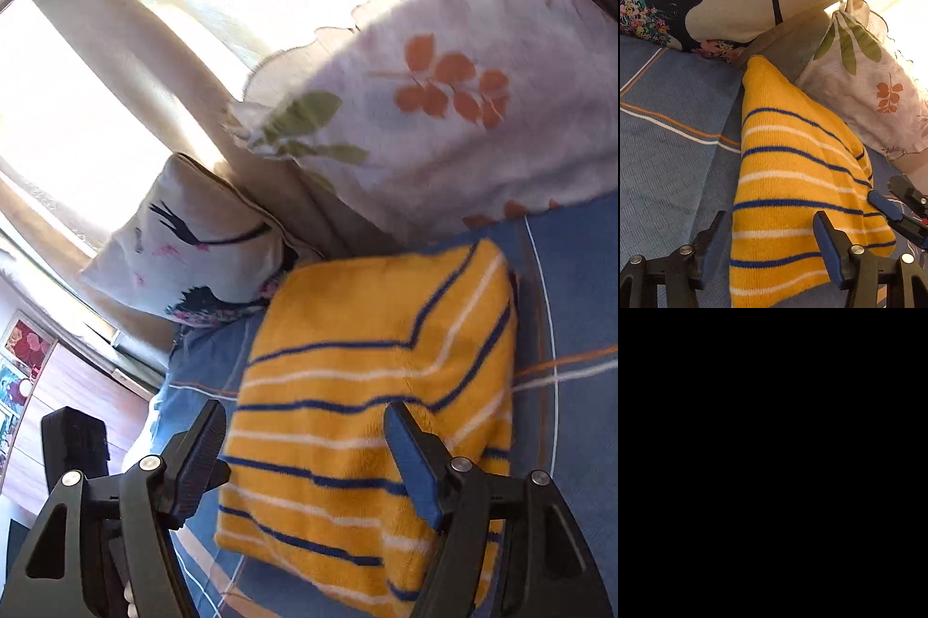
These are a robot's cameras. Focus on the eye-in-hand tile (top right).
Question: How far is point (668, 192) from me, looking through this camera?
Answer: 133 millimeters

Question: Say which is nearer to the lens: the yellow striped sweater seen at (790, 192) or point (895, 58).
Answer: the yellow striped sweater seen at (790, 192)

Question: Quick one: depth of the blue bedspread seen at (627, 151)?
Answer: 125 millimeters

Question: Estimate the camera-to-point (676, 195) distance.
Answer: 135 millimeters

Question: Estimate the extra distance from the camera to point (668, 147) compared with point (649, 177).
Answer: 24 millimeters

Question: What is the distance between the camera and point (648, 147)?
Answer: 141 millimeters

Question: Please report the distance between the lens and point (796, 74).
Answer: 323 millimeters

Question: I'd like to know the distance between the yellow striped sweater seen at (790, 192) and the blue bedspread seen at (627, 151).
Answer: 151 millimeters

